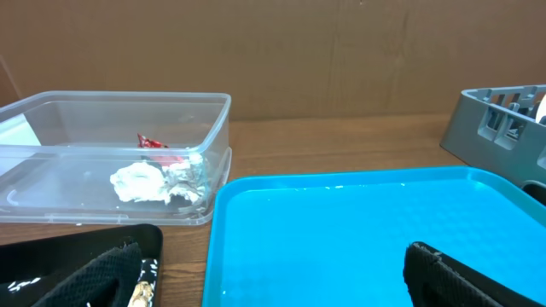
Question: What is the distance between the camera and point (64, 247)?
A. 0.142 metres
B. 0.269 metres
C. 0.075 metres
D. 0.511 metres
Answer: B

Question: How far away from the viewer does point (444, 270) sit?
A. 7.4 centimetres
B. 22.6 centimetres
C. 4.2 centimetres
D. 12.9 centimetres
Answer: A

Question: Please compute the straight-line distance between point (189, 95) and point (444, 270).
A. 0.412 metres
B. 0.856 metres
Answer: A

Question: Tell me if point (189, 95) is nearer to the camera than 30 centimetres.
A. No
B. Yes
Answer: A

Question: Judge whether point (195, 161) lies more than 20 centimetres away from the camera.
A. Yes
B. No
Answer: A

